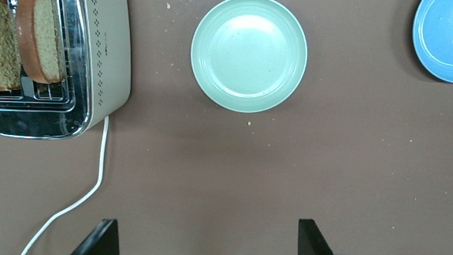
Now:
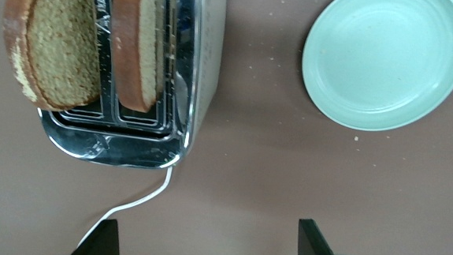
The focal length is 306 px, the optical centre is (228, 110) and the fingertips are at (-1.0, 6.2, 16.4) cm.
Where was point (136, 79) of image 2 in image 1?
[35, 55]
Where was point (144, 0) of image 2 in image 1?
[39, 6]
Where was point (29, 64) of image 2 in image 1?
out of view
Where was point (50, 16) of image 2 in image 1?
out of view
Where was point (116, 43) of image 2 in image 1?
[19, 30]
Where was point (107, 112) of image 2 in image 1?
[25, 94]
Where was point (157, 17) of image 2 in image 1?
[54, 21]
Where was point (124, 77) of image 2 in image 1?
[25, 54]
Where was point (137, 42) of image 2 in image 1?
[33, 30]
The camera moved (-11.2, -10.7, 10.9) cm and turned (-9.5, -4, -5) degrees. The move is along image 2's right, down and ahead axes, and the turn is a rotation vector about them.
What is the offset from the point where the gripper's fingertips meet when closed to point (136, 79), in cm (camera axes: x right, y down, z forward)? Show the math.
Match in image 1: (35, 55)
Lens distortion: small
Without the rotation = (35, 55) rotated by (9.5, 4, 5) degrees = (63, -12)
Shift in y = -12 - 79 = -91 px
Pixels from centre = -12 - 110 = -122 px
Depth = (focal length · move down - pixels from centre · move ahead) / shift = (306 · (-10.7) - (-122) · 10.9) / (-91) = (-3274.2 - (-1329.8)) / (-91) = -1944.4 / (-91) = 21.4 cm
Right of the camera = (x - centre x) · depth / focal length = (136 - 228) · 21.4 / 306 = -6.4 cm
Down from the camera = (y - centre y) · depth / focal length = (79 - 110) · 21.4 / 306 = -2.2 cm
From the fingertips = (right, down, depth) - fingertips = (-6.4, -2.2, 21.4) - (-1.0, 6.2, 16.4) = (-5.4, -8.4, 5.0) cm
Between the fingers? no
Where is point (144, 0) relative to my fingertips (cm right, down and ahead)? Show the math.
Match in image 1: (39, 6)
Lens distortion: small
Without the rotation = (39, 6) rotated by (9.5, 4, 5) degrees = (66, -65)
Shift in x = 66 - 144 = -78 px
Pixels from centre = 66 - 228 = -162 px
Depth = (focal length · move right - pixels from centre · move ahead) / shift = (306 · (-11.2) - (-162) · 10.9) / (-78) = (-3427.2 - (-1765.8)) / (-78) = -1661.4 / (-78) = 21.3 cm
Right of the camera = (x - centre x) · depth / focal length = (144 - 228) · 21.3 / 306 = -5.8 cm
Down from the camera = (y - centre y) · depth / focal length = (0 - 110) · 21.3 / 306 = -7.7 cm
From the fingertips = (right, down, depth) - fingertips = (-5.8, -7.7, 21.3) - (-1.0, 6.2, 16.4) = (-4.8, -13.9, 4.9) cm
Between the fingers? no
